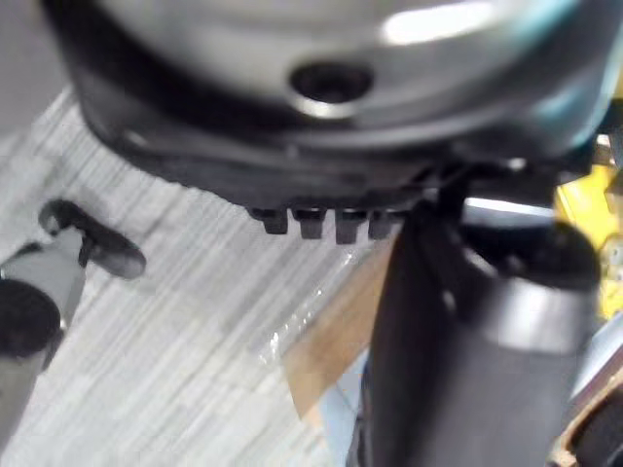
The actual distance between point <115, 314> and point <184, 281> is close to 16.1 cm.
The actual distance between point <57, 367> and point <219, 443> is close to 61.9 cm.
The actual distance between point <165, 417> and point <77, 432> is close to 21.2 cm.
